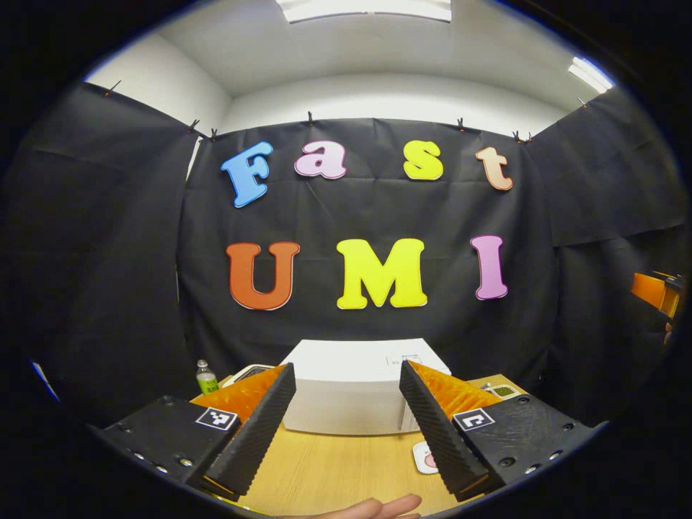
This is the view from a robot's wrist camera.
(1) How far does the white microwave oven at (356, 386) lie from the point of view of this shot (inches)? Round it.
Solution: 16
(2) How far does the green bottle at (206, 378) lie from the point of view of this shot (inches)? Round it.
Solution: 18
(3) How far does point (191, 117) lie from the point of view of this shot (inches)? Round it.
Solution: 39
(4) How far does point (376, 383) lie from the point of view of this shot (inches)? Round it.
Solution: 16
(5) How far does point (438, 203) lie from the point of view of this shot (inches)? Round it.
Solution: 34
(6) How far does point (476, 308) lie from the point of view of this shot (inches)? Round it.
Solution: 30
